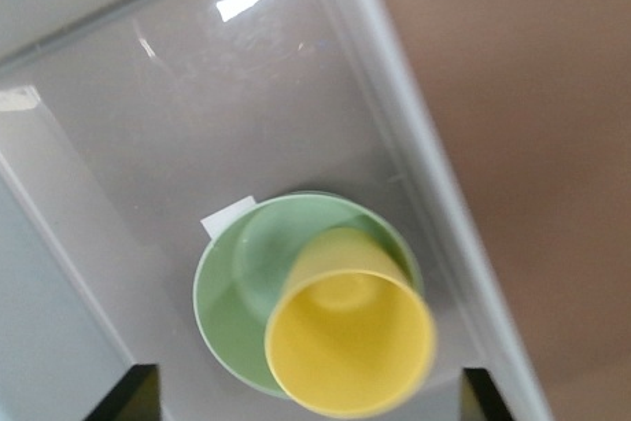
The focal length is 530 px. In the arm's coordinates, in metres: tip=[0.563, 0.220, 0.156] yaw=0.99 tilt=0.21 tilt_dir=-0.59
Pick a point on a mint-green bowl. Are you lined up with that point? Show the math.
Mint-green bowl: at (239, 288)
Spot straight below the gripper: (322, 267)
Error right in the image ≈ -0.056 m
Error up in the image ≈ -0.053 m
Image right, in the arm's axes = (cos(yaw), sin(yaw)) = (cos(0.99), sin(0.99)) = (0.549, 0.836)
Image up, in the arm's axes = (-sin(yaw), cos(yaw)) = (-0.836, 0.549)
Move = error right × image right + error up × image up = -0.056 × (0.549, 0.836) + (-0.053) × (-0.836, 0.549) = (0.014, -0.076) m
New position = tip + move = (0.563, 0.220) + (0.014, -0.076) = (0.577, 0.144) m
Distance to move = √(0.014² + (-0.076)²) = 0.077 m
Lined up (within 0.02 m)? 0.077 ≥ 0.02, so no
